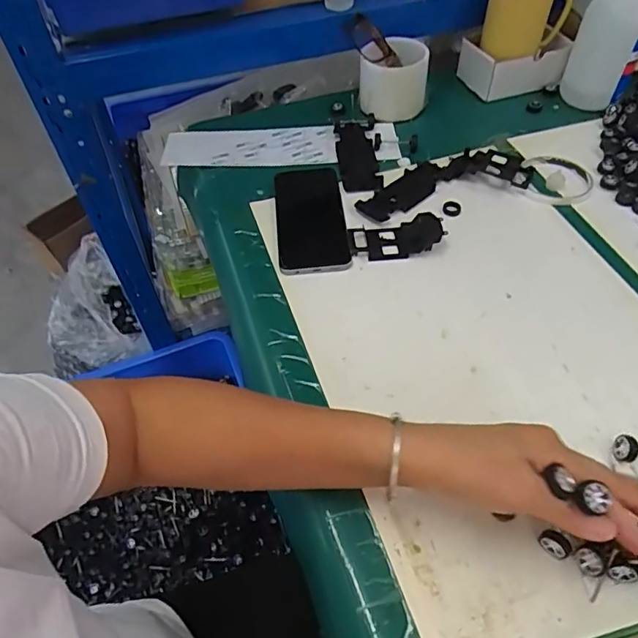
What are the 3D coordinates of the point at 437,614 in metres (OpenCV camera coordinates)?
(0.076, 0.191, 0.337)

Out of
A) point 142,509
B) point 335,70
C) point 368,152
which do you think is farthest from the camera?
point 335,70

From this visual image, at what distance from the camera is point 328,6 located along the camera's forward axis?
0.68 m

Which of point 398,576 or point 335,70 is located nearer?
point 398,576

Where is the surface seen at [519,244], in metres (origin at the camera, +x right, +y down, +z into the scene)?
(0.210, -0.079, 0.546)

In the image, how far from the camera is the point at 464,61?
0.74 metres

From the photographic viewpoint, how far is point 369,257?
53.6 centimetres

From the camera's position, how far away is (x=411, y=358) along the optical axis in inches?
18.20

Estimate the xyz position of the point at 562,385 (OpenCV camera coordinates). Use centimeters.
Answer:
(20.4, 5.6, 43.7)

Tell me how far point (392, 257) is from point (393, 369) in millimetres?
135

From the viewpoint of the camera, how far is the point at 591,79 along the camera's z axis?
67.1 cm

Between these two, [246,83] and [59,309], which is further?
[59,309]

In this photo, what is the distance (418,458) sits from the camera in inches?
12.58

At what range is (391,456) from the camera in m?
0.33

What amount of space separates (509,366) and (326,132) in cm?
39.7

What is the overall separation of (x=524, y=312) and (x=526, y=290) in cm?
3.0

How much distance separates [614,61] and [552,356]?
0.43m

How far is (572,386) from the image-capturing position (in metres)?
0.43

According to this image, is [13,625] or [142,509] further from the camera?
[142,509]

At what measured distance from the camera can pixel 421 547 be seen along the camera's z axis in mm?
362

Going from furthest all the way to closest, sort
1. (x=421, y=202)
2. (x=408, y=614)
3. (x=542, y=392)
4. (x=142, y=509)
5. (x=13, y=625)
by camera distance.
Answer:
(x=142, y=509), (x=421, y=202), (x=542, y=392), (x=408, y=614), (x=13, y=625)

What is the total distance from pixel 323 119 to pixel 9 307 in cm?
149.2

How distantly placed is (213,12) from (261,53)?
0.252 ft
